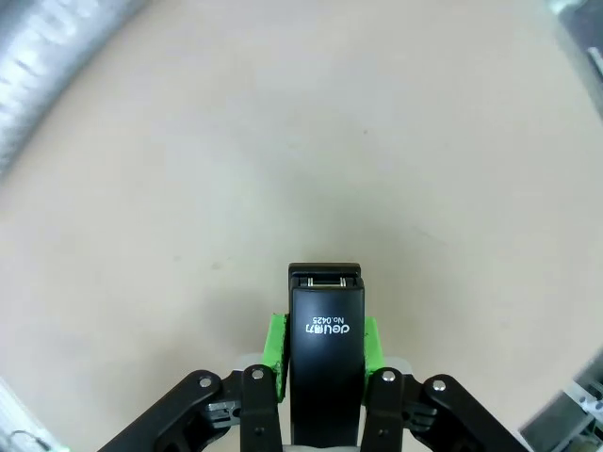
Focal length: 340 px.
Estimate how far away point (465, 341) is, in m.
0.231
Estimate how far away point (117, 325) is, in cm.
23.1
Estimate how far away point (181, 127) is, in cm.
20.5
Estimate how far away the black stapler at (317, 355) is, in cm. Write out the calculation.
Actual size: about 2.7 cm
Edge pixels: (288, 355), (364, 355)
Size in pixels = 364 - 288 = 76 px
Distance = focal length * actual size / size in pixels = 340 * 2.7 / 76 = 12.1 cm
